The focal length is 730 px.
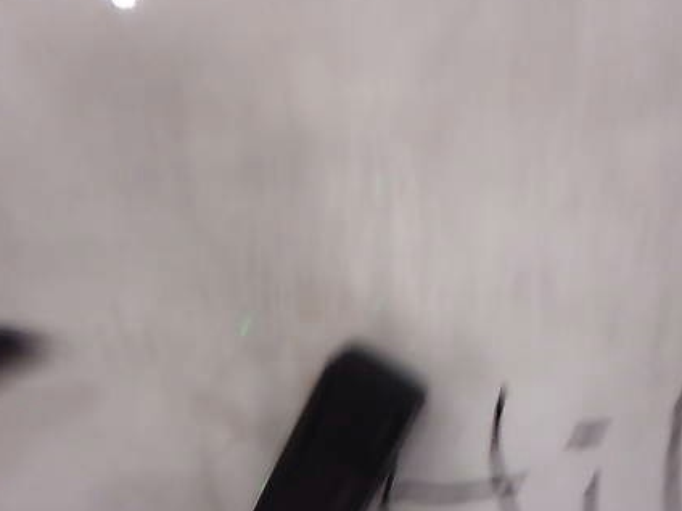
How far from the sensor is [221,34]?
38.4 centimetres

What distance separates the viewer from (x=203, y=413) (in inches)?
16.62

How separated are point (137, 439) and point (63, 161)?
0.556ft

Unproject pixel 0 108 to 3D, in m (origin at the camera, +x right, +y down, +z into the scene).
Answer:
(-0.201, -0.087, 0.453)

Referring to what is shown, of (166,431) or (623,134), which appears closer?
(623,134)

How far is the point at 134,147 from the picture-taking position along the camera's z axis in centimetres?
41.7

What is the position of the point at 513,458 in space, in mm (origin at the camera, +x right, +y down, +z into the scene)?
(84, 99, 347)

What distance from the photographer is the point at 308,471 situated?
35.6cm

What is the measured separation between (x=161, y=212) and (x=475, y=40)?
0.20 meters

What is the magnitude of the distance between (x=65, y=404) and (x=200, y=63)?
227mm

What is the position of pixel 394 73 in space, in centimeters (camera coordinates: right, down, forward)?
(2.6, -8.6, 34.7)

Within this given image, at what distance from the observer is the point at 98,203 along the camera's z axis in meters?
0.43

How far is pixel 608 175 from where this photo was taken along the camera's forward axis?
312mm

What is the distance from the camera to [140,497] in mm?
450

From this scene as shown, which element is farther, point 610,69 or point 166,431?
point 166,431

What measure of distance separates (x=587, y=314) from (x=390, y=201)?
0.11 m

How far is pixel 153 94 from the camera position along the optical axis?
1.334 feet

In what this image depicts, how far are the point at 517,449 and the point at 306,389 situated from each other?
115 millimetres

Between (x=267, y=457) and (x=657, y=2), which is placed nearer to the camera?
(x=657, y=2)

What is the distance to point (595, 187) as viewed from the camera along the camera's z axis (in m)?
0.32

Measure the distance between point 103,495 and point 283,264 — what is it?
0.20 meters
